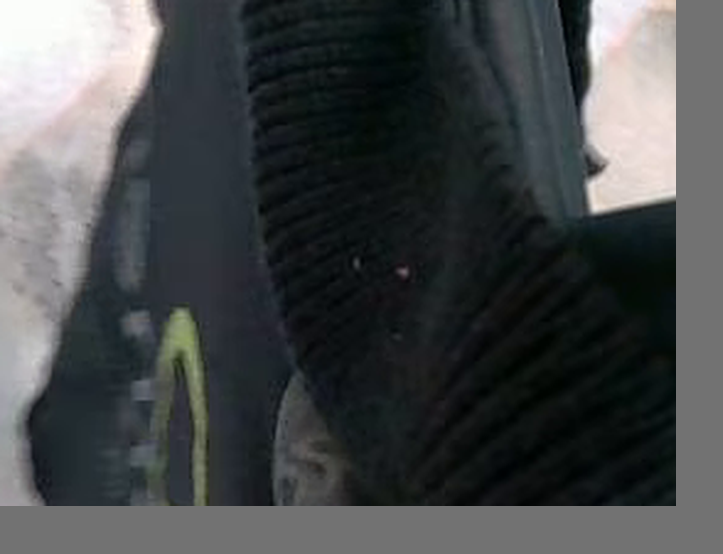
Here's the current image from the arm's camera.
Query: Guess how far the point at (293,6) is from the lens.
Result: Depth: 83 mm.
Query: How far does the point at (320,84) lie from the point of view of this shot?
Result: I'd estimate 82 mm.
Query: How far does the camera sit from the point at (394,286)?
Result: I'd estimate 73 mm.
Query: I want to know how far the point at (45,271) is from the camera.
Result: I'd estimate 684 mm.
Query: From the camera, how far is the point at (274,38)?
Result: It's 83 mm away.
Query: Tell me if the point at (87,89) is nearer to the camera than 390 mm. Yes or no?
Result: no
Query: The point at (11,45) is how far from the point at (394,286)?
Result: It's about 691 mm.
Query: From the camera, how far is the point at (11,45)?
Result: Maybe 705 mm.
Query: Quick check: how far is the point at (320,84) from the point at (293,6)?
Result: Best guess: 7 mm.
